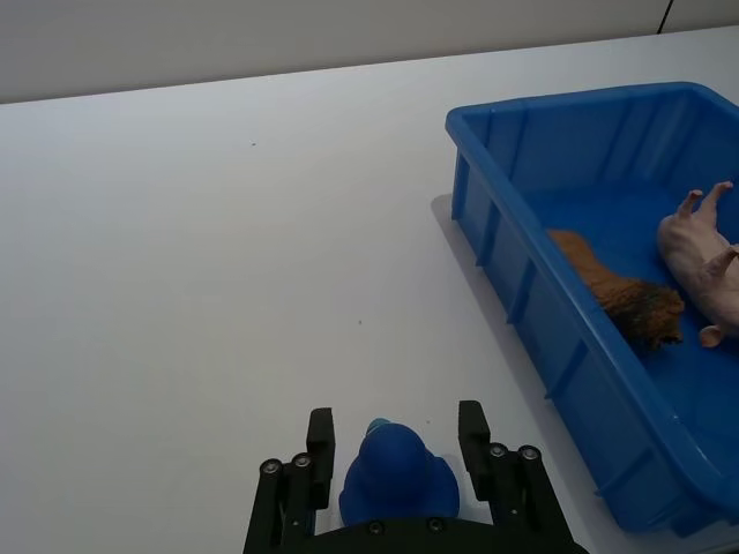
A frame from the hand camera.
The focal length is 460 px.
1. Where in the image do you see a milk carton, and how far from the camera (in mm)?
Milk carton not visible.
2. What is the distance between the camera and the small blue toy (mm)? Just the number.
147
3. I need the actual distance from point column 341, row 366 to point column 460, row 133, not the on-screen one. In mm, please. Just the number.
146
